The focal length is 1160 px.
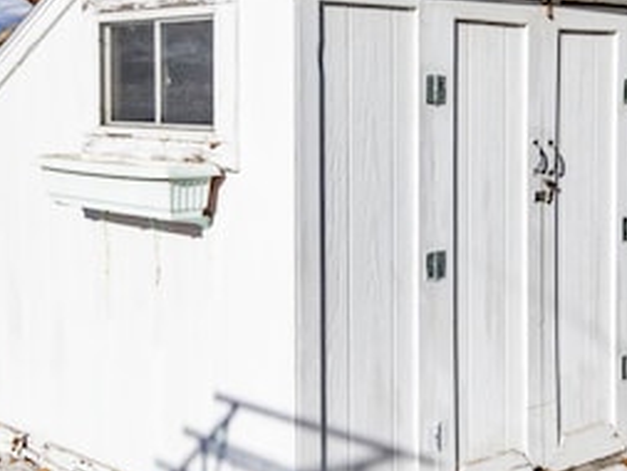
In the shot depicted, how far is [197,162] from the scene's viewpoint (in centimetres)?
499

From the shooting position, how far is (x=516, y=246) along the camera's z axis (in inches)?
214

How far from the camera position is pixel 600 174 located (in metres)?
5.85

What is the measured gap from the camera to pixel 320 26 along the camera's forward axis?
4.65 metres

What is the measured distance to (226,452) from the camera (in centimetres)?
509

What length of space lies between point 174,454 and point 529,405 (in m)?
1.70

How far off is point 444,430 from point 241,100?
1743 mm

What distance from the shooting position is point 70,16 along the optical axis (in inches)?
226

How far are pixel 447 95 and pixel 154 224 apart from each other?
1469 mm

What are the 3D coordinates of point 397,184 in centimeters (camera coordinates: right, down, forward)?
(36, -22, 497)

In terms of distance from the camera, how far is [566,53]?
5617mm

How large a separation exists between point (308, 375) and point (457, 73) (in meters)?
1.51

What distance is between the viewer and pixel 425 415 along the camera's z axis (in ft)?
16.9

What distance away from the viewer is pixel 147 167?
495 cm

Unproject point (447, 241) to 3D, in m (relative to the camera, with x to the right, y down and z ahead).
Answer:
(0.60, 0.03, 5.17)

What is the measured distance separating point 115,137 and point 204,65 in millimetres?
704

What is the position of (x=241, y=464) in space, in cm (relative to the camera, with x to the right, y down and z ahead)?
(-31, 98, 501)

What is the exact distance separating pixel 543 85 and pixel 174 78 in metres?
1.75
